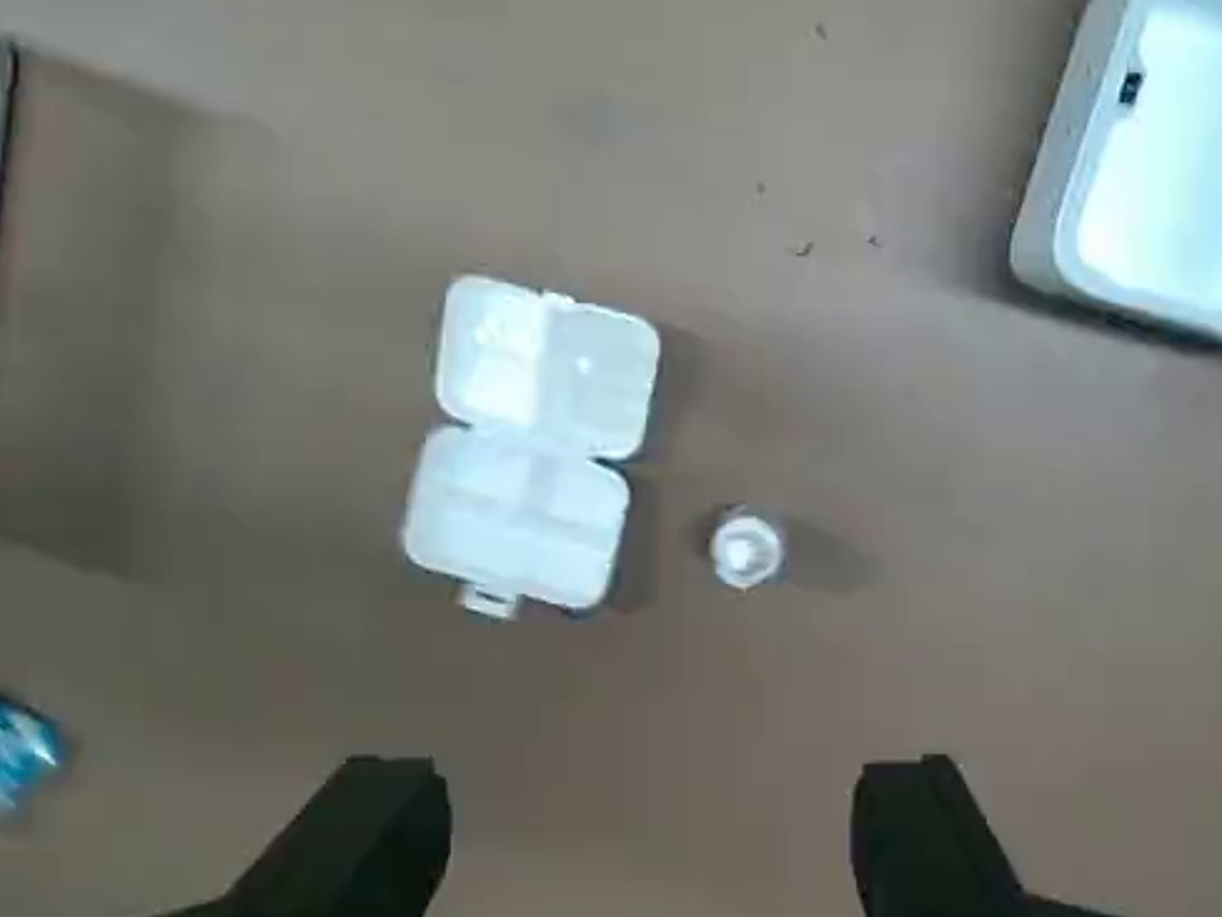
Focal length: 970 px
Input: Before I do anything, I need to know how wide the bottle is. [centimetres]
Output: 3.6 cm
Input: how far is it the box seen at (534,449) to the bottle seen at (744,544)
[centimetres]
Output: 12.3 cm
